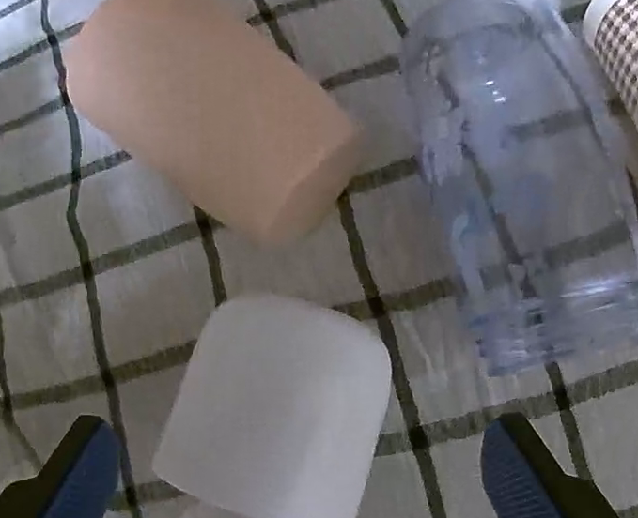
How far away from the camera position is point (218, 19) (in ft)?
0.642

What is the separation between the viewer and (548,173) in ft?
0.515

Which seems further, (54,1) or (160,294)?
(54,1)

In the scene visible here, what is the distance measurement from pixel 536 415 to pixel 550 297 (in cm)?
6.4

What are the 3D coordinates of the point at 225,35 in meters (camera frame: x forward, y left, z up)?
(0.192, 0.032, 0.079)

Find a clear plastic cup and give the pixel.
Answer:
(526, 178)

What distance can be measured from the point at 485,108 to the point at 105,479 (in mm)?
141

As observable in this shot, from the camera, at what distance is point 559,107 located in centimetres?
16.0

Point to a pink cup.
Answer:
[207,108]

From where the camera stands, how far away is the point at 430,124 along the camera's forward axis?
0.572 ft

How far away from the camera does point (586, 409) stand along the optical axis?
189 millimetres

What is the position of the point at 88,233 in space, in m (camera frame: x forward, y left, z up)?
(0.253, 0.106, 0.012)

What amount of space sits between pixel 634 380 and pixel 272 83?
0.549ft

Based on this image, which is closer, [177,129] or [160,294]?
[177,129]

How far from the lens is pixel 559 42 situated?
0.166m

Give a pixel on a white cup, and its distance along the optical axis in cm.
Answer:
(282, 413), 15.6 cm

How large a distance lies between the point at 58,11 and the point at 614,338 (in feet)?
1.098

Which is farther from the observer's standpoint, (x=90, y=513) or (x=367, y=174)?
(x=367, y=174)

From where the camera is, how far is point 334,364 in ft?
0.534

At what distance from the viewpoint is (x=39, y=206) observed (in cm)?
26.3
